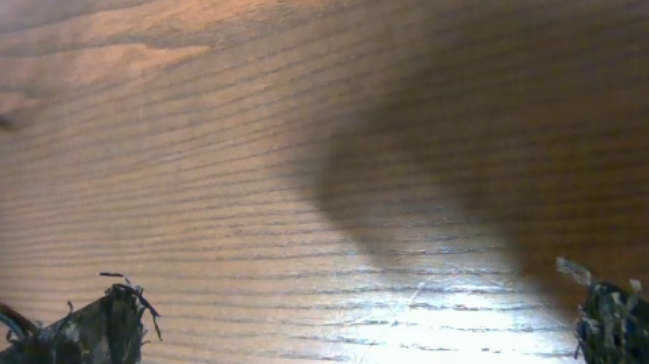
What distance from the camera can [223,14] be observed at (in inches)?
6.14

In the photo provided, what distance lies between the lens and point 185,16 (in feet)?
0.541

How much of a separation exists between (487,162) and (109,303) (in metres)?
0.094

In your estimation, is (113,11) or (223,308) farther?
(113,11)

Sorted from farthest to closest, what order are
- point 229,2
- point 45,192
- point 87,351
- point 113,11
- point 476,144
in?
point 45,192 > point 113,11 > point 229,2 > point 476,144 > point 87,351

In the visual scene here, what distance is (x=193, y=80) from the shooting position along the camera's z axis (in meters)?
0.164

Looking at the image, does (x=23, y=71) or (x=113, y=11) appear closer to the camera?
(x=113, y=11)

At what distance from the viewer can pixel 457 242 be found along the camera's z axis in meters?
0.119

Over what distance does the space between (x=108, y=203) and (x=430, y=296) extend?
0.456 feet

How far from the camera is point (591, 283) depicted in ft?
0.340

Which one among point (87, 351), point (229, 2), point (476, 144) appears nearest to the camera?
point (87, 351)

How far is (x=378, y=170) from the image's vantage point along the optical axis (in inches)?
5.11

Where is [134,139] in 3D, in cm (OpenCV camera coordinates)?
(-7.6, -1.7, 18.1)

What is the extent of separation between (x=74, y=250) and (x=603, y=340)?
203 millimetres

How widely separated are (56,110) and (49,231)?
0.183 ft

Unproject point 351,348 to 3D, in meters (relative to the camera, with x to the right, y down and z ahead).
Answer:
(0.009, 0.051, 0.137)

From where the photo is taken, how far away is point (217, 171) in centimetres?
16.0

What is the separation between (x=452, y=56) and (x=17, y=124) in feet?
0.692

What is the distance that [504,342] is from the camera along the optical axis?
0.376 feet

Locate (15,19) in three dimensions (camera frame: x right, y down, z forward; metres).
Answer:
(-0.149, -0.079, 0.219)

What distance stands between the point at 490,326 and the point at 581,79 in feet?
0.222

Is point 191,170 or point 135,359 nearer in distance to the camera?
point 135,359

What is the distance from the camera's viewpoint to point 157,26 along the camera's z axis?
172mm
